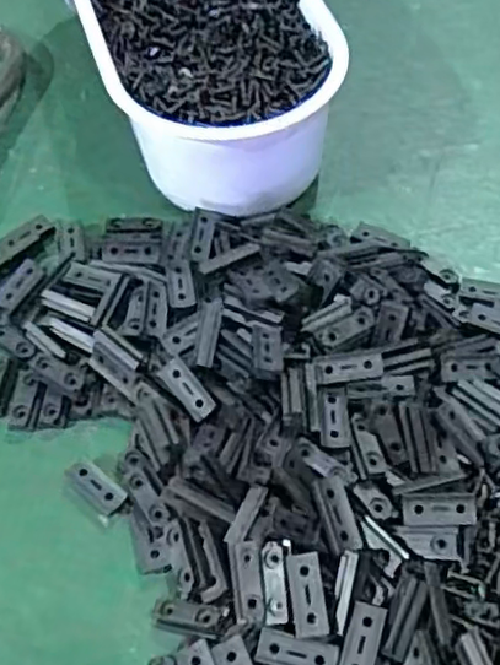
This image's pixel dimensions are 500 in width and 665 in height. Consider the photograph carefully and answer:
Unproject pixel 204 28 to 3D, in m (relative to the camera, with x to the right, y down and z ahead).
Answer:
(-0.029, -0.197, 0.511)

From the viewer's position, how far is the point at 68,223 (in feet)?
1.673

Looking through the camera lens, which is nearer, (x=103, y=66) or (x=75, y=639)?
(x=75, y=639)

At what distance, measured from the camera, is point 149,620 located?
0.364m

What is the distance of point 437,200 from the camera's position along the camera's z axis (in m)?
0.506

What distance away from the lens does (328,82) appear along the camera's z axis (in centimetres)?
44.9

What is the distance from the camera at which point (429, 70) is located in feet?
1.888

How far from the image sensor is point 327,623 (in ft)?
1.098

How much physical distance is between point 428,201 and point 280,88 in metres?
0.120

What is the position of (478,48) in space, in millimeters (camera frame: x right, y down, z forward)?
(173, -215, 584)

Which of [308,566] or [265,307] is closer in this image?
[308,566]

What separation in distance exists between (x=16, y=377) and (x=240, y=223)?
161 millimetres

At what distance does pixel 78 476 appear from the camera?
408 mm

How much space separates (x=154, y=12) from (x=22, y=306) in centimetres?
21.2

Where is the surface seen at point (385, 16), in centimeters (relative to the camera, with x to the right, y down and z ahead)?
(10.7, -25.1, 61.7)

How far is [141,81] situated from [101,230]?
0.315ft

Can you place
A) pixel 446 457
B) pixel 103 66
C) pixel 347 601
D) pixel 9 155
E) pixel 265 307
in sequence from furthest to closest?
pixel 9 155
pixel 103 66
pixel 265 307
pixel 446 457
pixel 347 601

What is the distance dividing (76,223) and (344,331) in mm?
201

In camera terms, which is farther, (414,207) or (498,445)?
(414,207)

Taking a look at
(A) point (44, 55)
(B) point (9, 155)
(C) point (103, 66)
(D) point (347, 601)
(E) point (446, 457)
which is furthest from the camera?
(A) point (44, 55)

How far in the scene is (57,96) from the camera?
1.946 ft

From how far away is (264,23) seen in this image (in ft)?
1.660

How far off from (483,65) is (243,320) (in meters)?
0.301
